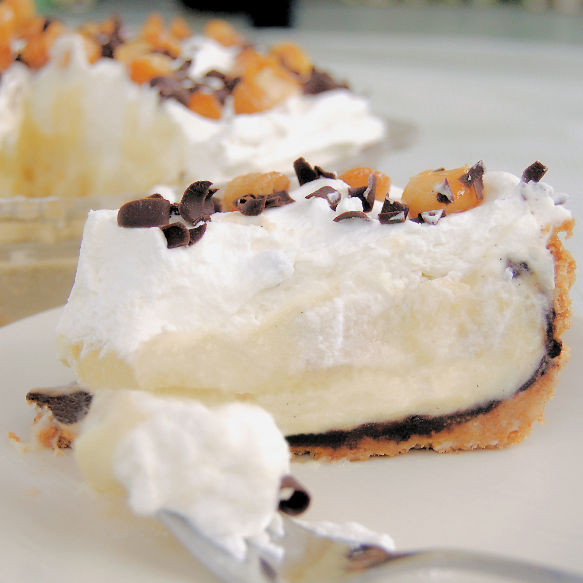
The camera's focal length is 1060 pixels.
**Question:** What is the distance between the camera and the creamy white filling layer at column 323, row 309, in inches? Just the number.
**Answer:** 8.4

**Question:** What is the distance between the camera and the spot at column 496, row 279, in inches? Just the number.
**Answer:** 8.5

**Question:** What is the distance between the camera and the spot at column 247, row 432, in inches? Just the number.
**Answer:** 7.4

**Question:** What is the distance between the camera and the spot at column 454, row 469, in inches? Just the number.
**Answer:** 8.4

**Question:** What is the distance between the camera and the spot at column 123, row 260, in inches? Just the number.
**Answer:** 8.5

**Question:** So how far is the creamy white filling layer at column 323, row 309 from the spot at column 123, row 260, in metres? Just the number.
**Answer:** 0.042

